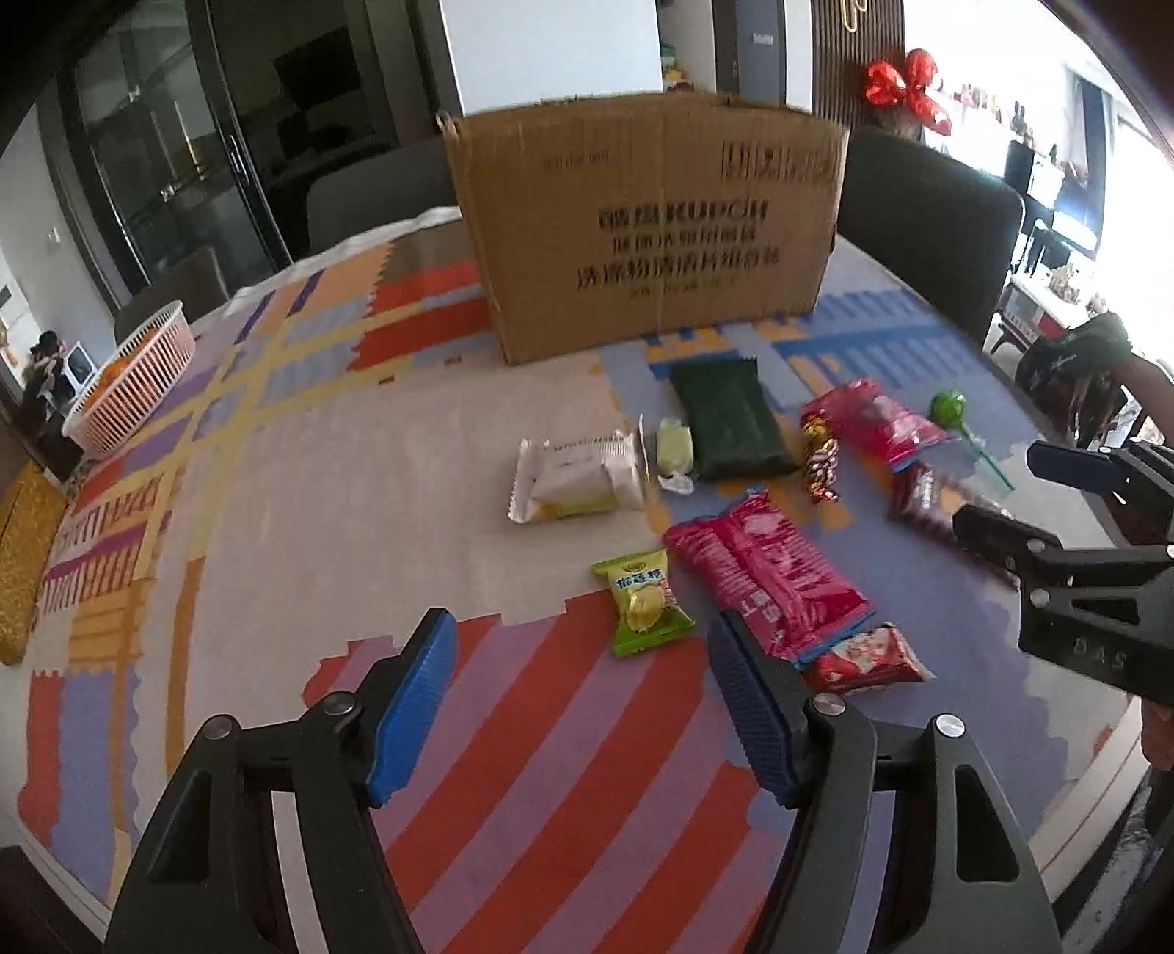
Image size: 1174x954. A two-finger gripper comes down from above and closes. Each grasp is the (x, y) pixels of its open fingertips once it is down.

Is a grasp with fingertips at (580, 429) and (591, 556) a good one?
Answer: Yes

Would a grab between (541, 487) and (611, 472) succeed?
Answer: No

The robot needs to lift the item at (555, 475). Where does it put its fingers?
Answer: [[494, 495], [658, 463]]

